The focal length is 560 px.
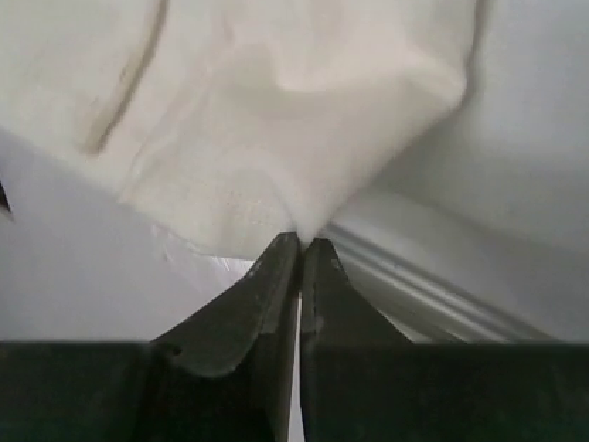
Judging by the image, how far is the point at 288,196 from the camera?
0.510 ft

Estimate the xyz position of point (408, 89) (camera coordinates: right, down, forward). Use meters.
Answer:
(0.035, -0.040, 0.164)

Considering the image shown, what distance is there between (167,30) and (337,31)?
8.8 cm

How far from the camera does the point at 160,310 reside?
14.90 inches

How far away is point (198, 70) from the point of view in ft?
0.700

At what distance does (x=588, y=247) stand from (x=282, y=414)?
0.353ft

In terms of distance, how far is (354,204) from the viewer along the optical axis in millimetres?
218

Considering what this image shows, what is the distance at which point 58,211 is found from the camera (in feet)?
1.353

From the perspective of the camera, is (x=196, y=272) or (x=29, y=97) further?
(x=196, y=272)

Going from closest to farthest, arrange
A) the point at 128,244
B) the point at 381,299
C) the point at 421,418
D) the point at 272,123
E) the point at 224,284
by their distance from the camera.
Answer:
the point at 421,418
the point at 272,123
the point at 381,299
the point at 224,284
the point at 128,244

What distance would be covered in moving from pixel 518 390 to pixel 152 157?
18.5 cm

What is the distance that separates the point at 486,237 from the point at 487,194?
0.017 meters

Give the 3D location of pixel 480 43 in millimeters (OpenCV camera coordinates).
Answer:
(53, -51, 153)

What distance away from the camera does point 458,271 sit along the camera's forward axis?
200 millimetres

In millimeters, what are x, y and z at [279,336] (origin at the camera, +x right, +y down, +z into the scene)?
(-3, 20, 99)

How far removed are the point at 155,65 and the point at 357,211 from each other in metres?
0.104

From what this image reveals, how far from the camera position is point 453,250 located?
0.646 feet

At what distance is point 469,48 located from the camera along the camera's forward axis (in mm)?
152

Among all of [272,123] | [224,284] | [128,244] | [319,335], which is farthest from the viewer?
[128,244]

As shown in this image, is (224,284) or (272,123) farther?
(224,284)

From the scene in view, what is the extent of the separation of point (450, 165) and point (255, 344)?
4.76 inches

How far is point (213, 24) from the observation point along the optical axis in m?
0.210

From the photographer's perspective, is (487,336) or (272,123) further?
(487,336)
